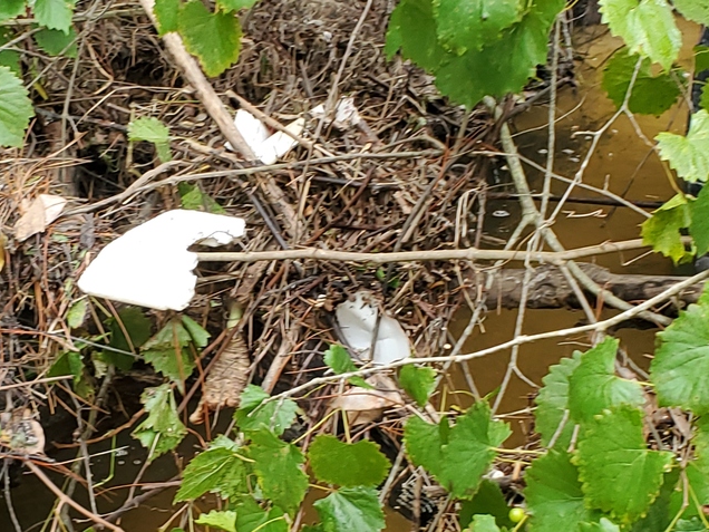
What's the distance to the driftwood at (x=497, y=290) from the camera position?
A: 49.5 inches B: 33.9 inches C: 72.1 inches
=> A
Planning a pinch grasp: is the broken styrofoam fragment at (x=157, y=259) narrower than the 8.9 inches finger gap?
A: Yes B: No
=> A
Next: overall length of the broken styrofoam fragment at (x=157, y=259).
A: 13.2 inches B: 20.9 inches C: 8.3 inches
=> C
